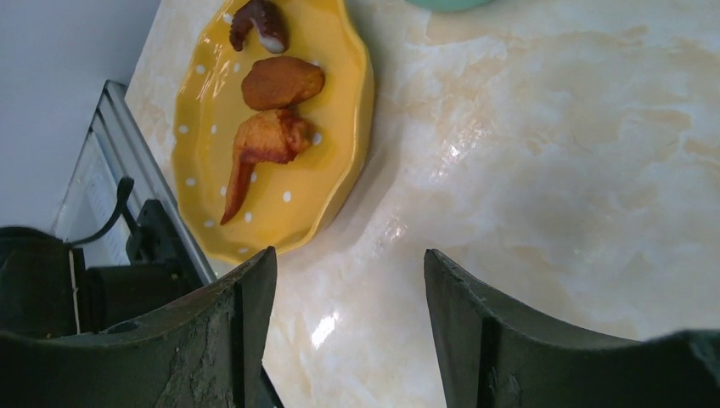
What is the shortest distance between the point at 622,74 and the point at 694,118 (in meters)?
0.028

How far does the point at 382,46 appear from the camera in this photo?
8.19 inches

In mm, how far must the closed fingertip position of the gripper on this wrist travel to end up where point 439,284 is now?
40

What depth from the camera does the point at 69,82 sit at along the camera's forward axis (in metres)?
0.431

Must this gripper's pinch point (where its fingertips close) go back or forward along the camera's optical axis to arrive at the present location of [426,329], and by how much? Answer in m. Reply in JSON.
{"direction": "forward", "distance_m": 0.032}

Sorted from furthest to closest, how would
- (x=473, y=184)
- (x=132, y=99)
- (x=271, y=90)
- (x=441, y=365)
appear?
(x=132, y=99)
(x=271, y=90)
(x=473, y=184)
(x=441, y=365)

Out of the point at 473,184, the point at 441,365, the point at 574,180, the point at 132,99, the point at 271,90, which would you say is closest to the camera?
the point at 441,365

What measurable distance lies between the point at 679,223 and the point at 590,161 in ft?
0.118

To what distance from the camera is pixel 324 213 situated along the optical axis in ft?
0.637

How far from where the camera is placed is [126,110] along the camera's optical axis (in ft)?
1.383

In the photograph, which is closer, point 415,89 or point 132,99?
point 415,89

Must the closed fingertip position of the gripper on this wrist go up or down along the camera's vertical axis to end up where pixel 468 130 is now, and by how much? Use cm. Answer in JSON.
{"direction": "up", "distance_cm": 5.7}

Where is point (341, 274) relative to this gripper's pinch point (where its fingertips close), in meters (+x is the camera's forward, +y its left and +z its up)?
(0.067, 0.007, -0.019)

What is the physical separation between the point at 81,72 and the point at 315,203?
40.3 centimetres

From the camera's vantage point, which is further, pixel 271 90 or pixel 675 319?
pixel 271 90

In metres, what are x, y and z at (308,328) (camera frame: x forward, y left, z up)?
(0.228, 0.032, -0.076)

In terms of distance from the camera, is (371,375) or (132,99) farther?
(132,99)

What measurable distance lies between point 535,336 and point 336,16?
207 millimetres

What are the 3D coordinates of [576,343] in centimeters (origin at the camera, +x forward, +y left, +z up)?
(6.0, -3.6, -2.3)

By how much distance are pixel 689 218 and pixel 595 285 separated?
0.038 meters

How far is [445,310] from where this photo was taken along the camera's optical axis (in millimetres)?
115

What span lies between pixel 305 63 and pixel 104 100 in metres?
0.382

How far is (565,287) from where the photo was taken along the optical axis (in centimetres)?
14.7

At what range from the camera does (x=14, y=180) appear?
464 millimetres

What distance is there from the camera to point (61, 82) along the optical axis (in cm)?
42.6

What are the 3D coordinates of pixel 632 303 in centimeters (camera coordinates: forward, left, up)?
(13.4, -10.0, -3.5)

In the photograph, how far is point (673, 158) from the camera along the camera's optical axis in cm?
12.9
